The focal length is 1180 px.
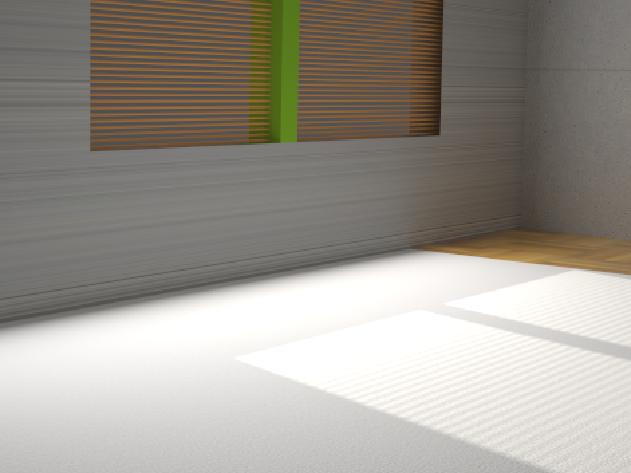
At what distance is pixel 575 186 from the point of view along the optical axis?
25.8 ft

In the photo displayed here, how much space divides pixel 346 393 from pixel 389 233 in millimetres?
3155

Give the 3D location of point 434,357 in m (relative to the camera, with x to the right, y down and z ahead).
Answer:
(0.43, 0.43, 4.27)

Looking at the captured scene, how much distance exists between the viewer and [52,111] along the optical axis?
4.82 m

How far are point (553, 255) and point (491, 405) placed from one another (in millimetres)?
3371

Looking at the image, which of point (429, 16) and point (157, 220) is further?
point (429, 16)

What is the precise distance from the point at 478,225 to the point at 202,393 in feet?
13.9

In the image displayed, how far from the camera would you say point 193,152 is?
550 cm

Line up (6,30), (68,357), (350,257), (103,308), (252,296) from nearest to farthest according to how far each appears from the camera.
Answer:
(68,357) → (6,30) → (103,308) → (252,296) → (350,257)

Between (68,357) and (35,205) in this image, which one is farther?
(35,205)

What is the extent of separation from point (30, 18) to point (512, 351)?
2.29 metres

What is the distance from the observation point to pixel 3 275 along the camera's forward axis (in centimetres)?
471

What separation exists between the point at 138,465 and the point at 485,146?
501 centimetres

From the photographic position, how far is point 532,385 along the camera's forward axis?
3900 mm

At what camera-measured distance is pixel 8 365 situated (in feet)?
13.3

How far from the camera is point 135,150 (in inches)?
205

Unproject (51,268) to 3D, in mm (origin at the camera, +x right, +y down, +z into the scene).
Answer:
(-1089, 131, 4902)

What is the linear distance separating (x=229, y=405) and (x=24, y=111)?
5.75 feet

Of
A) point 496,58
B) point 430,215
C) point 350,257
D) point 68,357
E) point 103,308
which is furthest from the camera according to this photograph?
point 496,58

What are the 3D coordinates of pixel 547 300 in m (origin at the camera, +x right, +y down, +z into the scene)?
(1.06, 0.29, 5.42)

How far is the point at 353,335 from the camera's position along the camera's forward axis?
15.1ft

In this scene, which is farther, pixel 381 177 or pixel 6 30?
pixel 381 177

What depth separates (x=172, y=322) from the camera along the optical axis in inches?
189
